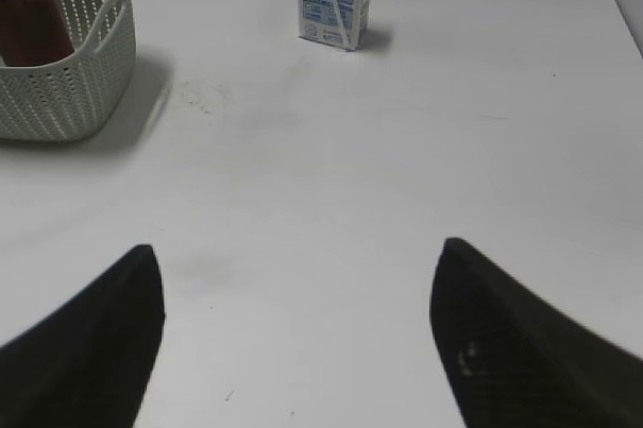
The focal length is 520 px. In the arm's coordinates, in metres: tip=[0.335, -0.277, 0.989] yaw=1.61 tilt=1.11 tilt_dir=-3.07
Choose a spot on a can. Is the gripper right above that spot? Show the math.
Can: at (21, 4)
Where the gripper would land: below the image
Error right in the image ≈ -0.198 m
Error up in the image ≈ 0.277 m
Image right, in the arm's axes = (cos(yaw), sin(yaw)) = (cos(1.61), sin(1.61)) = (-0.039, 0.999)
Image up, in the arm's axes = (-sin(yaw), cos(yaw)) = (-0.999, -0.039)
Move = error right × image right + error up × image up = -0.198 × (-0.039, 0.999) + 0.277 × (-0.999, -0.039) = (-0.269, -0.209) m
Target = tip + move = (0.335, -0.277) + (-0.269, -0.209) = (0.066, -0.486) m
Distance to move = √((-0.269)² + (-0.209)²) = 0.341 m
Lined up (within 0.02 m)? 0.341 ≥ 0.02, so no
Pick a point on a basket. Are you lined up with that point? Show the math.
Basket: at (60, 89)
Where the gripper would land: below the image
Error right in the image ≈ -0.171 m
Error up in the image ≈ 0.226 m
Image right, in the arm's axes = (cos(yaw), sin(yaw)) = (cos(1.61), sin(1.61)) = (-0.039, 0.999)
Image up, in the arm's axes = (-sin(yaw), cos(yaw)) = (-0.999, -0.039)
Move = error right × image right + error up × image up = -0.171 × (-0.039, 0.999) + 0.226 × (-0.999, -0.039) = (-0.219, -0.180) m
Target = tip + move = (0.335, -0.277) + (-0.219, -0.180) = (0.116, -0.457) m
Distance to move = √((-0.219)² + (-0.180)²) = 0.283 m
Lined up (within 0.02 m)? 0.283 ≥ 0.02, so no
